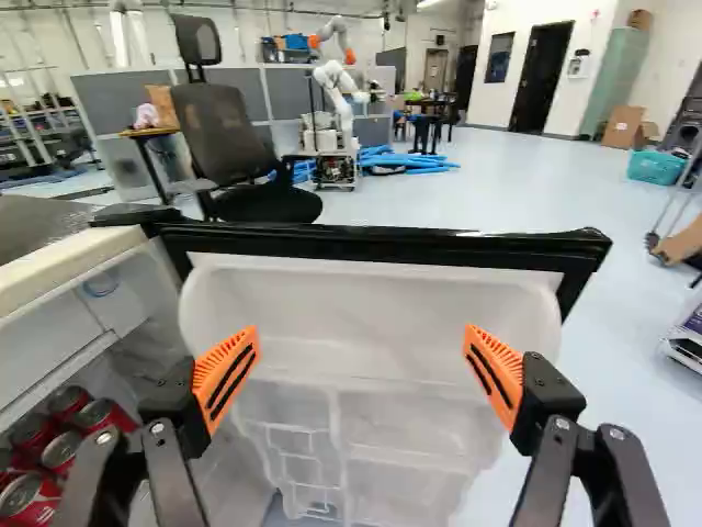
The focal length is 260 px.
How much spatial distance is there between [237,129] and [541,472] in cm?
165.4

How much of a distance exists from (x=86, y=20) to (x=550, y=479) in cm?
908.5

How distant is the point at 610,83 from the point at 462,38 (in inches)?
175.27

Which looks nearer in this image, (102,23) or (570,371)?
(570,371)

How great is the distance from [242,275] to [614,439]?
319mm

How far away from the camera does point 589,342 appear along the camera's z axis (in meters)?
1.178

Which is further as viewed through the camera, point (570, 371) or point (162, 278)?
point (570, 371)

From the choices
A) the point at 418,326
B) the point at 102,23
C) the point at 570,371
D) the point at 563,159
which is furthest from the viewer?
the point at 102,23

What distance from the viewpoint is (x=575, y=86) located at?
5338 millimetres

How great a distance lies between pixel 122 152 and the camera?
8.555 ft

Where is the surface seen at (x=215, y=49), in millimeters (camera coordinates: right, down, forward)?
(-685, -1042, 1186)

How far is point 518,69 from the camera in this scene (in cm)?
618.3

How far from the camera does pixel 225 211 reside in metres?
1.237

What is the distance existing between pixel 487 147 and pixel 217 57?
200.06 inches

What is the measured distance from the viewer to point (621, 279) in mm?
1563

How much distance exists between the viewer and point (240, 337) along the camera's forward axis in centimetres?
16.0

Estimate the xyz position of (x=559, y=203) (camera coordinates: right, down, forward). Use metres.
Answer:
(1.969, -0.707, 2.594)

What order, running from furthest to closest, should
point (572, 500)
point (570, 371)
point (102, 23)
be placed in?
point (102, 23)
point (570, 371)
point (572, 500)

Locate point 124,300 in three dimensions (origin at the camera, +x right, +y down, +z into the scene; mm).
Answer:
(-335, 36, 362)

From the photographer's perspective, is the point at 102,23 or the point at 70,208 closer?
the point at 70,208

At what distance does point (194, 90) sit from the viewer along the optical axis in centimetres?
117.5

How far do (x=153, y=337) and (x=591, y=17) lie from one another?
26.855 ft

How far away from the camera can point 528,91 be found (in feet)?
20.204
